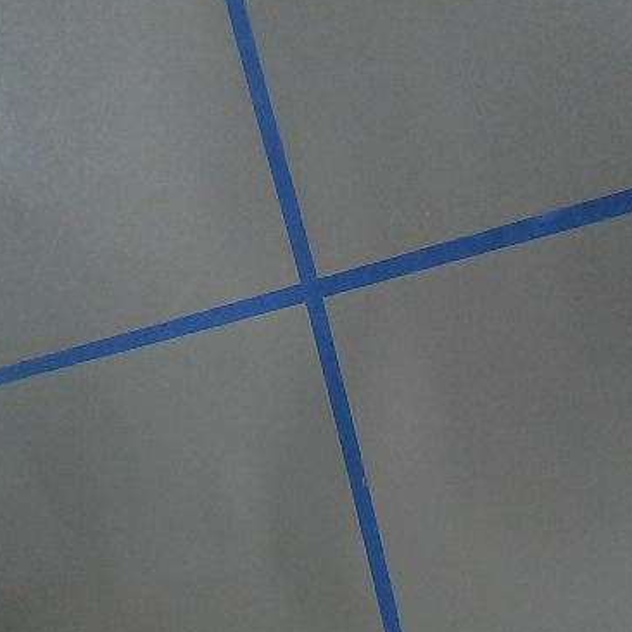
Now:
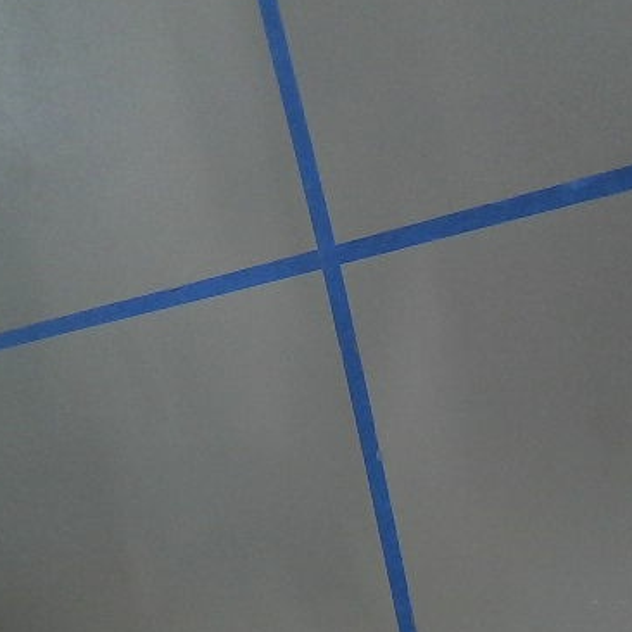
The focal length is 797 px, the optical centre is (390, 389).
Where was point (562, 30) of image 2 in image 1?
[526, 71]
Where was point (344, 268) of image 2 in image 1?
[327, 301]
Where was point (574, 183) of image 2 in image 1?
[543, 216]
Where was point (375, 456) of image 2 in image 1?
[361, 482]
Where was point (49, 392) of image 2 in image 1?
[41, 427]
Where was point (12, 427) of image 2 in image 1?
[6, 462]
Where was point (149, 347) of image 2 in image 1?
[139, 381]
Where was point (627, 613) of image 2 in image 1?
[609, 627]
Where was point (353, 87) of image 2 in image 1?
[329, 128]
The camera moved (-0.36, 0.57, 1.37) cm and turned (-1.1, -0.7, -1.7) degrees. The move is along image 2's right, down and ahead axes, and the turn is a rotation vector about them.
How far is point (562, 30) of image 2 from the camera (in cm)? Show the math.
Match in image 1: (526, 71)
Lens distortion: small
Corrected for the turn = (526, 71) rotated by (1.1, 0.7, 1.7) degrees = (547, 57)
Parallax in y = 57 − 30 = 27 px
Pixels from centre = 57 − 389 = -332 px
Depth = (focal length × move down − pixels from centre × move ahead) / parallax = (797 × 0.57 − (-332) × 1.37) / 27 = (454.29 − (-454.84)) / 27 = 909.13 / 27 = 33.7 cm
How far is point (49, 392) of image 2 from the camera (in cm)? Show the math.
Match in image 1: (41, 427)
Lens distortion: small
Corrected for the turn = (41, 427) rotated by (1.1, 0.7, 1.7) degrees = (52, 401)
Parallax in y = 401 − 392 = 9 px, too small to triangulate
Depth by eye ≈ 48.1 cm
